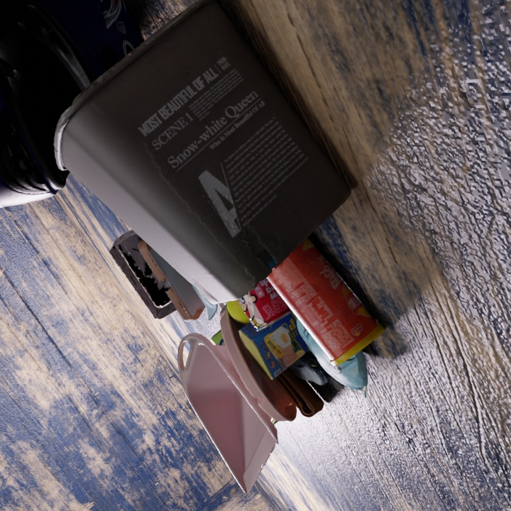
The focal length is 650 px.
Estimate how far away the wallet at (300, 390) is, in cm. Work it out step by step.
Opposite edges: (285, 371), (317, 413)
Actual size ~ 9.0 cm
Size in pixels = sqrt((317 - 285)**2 + (413 - 371)**2) = 53 px
Depth = focal length * actual size / size in pixels = 650 * 9.0 / 53 = 110.4 cm
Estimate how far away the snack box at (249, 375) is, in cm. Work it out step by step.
Opposite edges: (221, 320), (293, 420)
Actual size ~ 25.9 cm
Size in pixels = sqrt((293 - 221)**2 + (420 - 320)**2) = 123 px
Depth = focal length * actual size / size in pixels = 650 * 25.9 / 123 = 136.9 cm
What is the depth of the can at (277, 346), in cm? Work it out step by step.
Opposite edges: (244, 325), (281, 374)
Actual size ~ 9.4 cm
Size in pixels = sqrt((281 - 244)**2 + (374 - 325)**2) = 61 px
Depth = focal length * actual size / size in pixels = 650 * 9.4 / 61 = 100.2 cm
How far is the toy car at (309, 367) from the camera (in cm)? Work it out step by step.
Opposite edges: (302, 356), (324, 385)
Actual size ~ 5.9 cm
Size in pixels = sqrt((324 - 302)**2 + (385 - 356)**2) = 36 px
Depth = focal length * actual size / size in pixels = 650 * 5.9 / 36 = 106.5 cm
